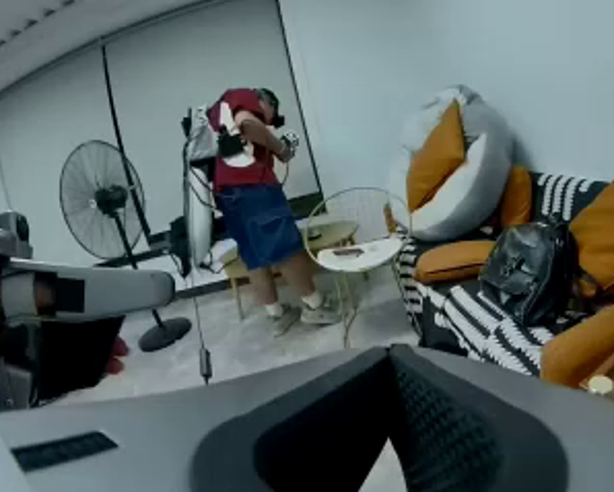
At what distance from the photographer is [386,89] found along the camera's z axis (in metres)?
2.34

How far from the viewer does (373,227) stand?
2654 mm

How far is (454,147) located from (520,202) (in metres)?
0.40

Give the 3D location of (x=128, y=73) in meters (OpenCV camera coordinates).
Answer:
(-1.817, -1.574, 2.688)

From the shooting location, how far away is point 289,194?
9.212ft

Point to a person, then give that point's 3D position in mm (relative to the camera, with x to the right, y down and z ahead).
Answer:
(256, 182), at (-259, -314, 1573)

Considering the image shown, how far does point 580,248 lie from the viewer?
675mm

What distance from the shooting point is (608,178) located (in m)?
0.74

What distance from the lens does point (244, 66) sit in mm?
2600

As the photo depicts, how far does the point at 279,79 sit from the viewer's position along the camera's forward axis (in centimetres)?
260.0

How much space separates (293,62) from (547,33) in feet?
6.64

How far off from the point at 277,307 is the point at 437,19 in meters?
2.15

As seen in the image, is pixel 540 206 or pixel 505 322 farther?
pixel 540 206

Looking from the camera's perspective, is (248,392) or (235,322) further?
(235,322)

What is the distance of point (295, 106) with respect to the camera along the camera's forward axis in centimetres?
264.9

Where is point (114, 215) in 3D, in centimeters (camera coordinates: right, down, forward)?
(-137.3, -17.9, 215.5)

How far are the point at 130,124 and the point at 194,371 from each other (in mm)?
2335

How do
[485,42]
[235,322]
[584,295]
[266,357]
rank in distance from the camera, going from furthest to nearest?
[235,322] > [266,357] > [485,42] > [584,295]
